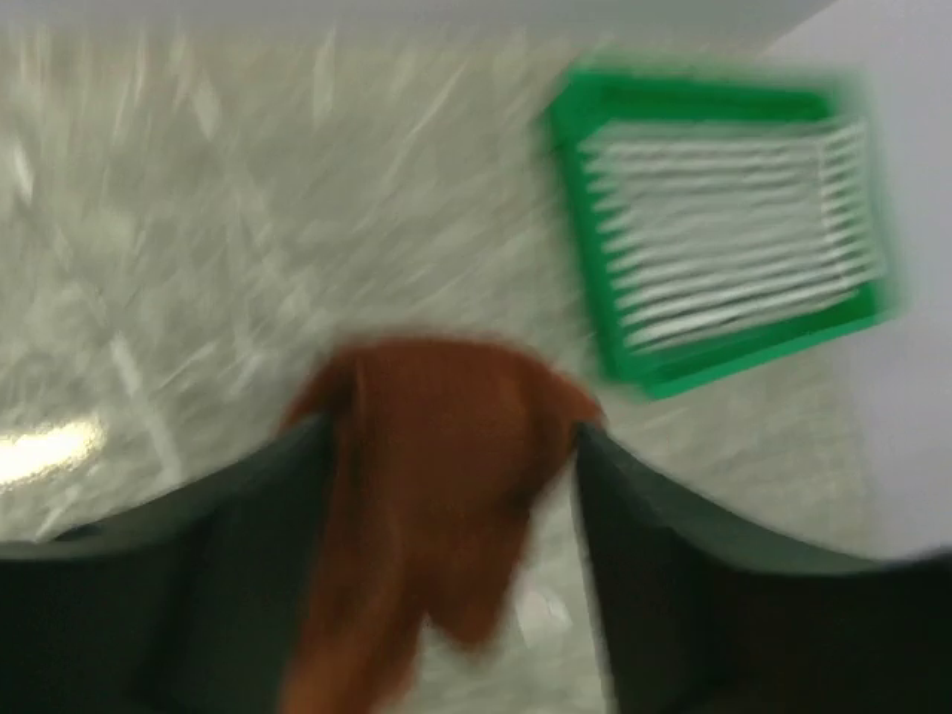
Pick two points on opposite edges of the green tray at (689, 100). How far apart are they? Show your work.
Actual span: about 24.3 cm
Edges: (695, 68), (763, 362)
Span in pixels = sqrt((763 - 695)^2 + (362 - 68)^2) = 302 px
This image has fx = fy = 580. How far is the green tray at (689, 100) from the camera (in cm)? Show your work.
Distance from the camera = focal length * actual span / span in pixels = 580 * 24.3 / 302 = 46.7 cm
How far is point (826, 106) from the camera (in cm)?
57.5
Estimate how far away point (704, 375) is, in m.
0.431
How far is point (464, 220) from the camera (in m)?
0.412
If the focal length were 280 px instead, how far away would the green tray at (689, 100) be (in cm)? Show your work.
Distance from the camera = focal length * actual span / span in pixels = 280 * 24.3 / 302 = 22.5 cm
